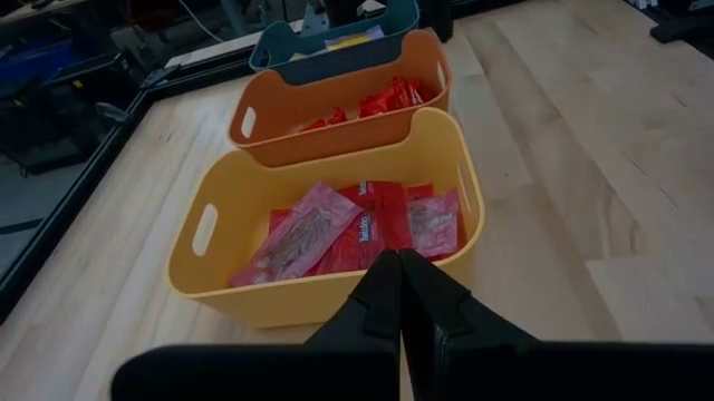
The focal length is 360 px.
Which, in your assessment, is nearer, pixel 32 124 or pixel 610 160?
pixel 610 160

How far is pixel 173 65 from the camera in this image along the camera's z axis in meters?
0.664

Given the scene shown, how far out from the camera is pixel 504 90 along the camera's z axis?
39.7 centimetres

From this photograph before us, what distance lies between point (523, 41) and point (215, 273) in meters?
0.446

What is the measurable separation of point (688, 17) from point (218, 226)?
52.8cm

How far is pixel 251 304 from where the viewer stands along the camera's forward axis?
226mm

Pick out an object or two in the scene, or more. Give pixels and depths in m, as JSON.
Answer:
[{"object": "candy", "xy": [368, 227], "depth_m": 0.277}]

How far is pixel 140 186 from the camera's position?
461mm

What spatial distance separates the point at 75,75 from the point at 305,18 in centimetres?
199.9

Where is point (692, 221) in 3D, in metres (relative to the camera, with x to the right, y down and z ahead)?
(0.230, 0.012, 0.247)

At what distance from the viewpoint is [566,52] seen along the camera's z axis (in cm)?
41.4

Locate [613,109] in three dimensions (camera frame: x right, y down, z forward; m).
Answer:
(0.239, -0.088, 0.336)

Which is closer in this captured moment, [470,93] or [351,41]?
[470,93]

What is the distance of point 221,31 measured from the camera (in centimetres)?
270.8

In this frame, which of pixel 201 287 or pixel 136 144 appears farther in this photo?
pixel 136 144

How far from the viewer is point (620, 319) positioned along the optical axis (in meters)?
0.218

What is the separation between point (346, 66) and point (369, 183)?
0.158m

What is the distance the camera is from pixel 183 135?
0.520 metres
